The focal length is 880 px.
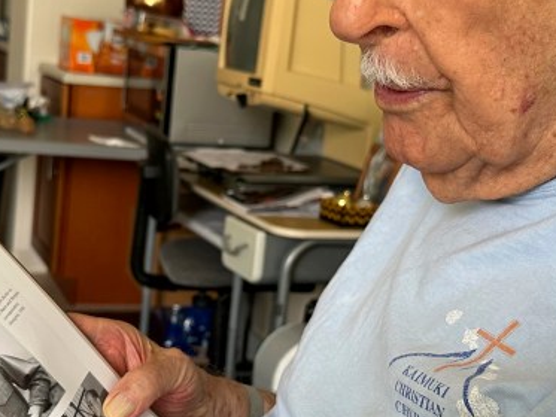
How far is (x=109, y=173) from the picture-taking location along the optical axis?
3557 millimetres

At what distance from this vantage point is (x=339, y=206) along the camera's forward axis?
2.26m

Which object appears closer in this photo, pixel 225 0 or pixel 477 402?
pixel 477 402

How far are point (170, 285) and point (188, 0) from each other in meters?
1.25

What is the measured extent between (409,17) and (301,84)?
1.95 metres

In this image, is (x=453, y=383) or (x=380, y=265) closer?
(x=453, y=383)

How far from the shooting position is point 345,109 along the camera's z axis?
272 cm

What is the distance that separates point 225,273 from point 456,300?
6.20 feet

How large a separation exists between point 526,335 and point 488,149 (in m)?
0.14

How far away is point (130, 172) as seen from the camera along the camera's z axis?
3.60m

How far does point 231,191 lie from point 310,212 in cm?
25

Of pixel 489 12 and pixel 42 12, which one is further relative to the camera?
pixel 42 12

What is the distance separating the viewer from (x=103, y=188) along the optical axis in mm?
3568

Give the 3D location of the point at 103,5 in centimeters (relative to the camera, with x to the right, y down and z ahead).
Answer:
(-78, -91, 387)

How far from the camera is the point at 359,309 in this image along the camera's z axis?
0.86 meters

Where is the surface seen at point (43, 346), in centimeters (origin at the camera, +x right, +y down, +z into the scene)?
(-21, 13, 79)

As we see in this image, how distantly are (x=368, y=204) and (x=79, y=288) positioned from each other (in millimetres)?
1729

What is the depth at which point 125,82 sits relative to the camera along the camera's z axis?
3.53 m

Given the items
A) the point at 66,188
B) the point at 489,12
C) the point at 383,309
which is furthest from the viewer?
the point at 66,188

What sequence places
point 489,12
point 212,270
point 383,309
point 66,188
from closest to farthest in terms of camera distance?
point 489,12, point 383,309, point 212,270, point 66,188

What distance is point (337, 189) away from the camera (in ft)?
8.60

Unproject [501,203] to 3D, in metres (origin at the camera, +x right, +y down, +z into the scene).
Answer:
(0.19, 0.00, 0.77)

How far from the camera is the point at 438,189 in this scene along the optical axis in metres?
0.78
